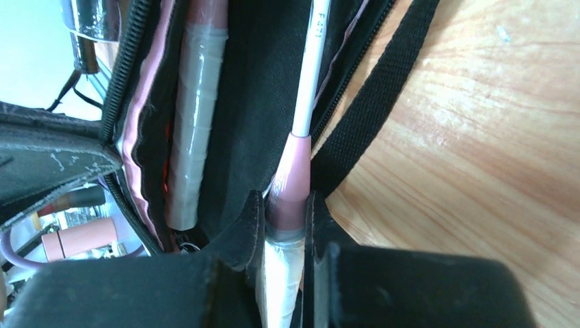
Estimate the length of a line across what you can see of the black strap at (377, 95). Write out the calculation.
True span ~ 1.4 cm
Opposite edges: (362, 86), (392, 105)
Span in pixels = sqrt((392 - 362)**2 + (105 - 86)**2) = 36 px
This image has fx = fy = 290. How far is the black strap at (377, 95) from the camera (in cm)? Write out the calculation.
Distance = focal length * true span / span in pixels = 290 * 1.4 / 36 = 11.3 cm
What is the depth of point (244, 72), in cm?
16.3
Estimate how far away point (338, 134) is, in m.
0.128
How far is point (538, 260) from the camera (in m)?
0.033
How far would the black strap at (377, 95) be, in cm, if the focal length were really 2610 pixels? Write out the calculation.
Distance = focal length * true span / span in pixels = 2610 * 1.4 / 36 = 101.5 cm
